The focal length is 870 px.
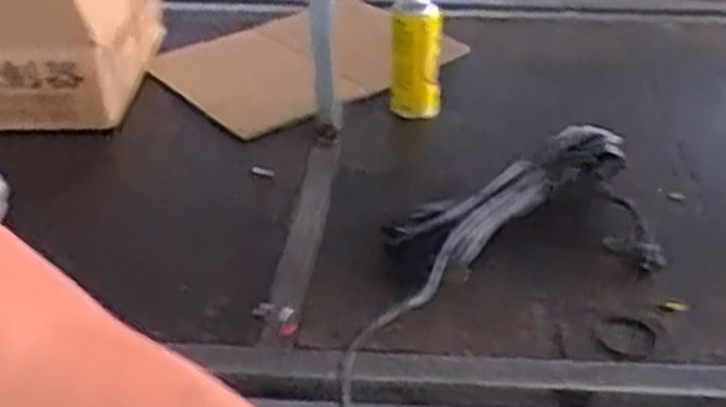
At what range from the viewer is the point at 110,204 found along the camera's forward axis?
1382mm

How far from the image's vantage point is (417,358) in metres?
0.85

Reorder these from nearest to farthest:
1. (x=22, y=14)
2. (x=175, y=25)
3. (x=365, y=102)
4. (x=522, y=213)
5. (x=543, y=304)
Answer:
(x=543, y=304) < (x=522, y=213) < (x=22, y=14) < (x=365, y=102) < (x=175, y=25)

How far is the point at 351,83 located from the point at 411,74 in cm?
13.2

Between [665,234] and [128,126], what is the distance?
81.2 cm

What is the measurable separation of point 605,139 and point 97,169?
0.79 metres

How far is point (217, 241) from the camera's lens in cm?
131.2

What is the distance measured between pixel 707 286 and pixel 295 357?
0.45m

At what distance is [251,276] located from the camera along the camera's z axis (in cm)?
128.9

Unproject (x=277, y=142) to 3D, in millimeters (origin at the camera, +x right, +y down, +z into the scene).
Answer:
(-118, -84, 1215)

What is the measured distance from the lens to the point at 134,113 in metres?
1.37

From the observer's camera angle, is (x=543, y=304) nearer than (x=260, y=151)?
Yes

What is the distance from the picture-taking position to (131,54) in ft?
4.32

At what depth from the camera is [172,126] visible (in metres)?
1.33

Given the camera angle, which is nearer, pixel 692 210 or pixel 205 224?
pixel 692 210

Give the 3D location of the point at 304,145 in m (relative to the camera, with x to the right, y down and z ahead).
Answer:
(-0.079, -0.078, 1.185)

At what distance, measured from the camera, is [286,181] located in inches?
47.69

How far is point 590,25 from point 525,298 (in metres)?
0.83

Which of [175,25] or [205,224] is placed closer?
[205,224]

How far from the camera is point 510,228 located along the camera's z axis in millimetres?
1036

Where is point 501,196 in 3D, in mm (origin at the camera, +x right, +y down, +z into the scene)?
(157, -8, 988)

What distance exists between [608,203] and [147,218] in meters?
0.69

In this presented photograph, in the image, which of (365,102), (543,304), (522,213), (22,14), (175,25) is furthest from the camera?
(175,25)
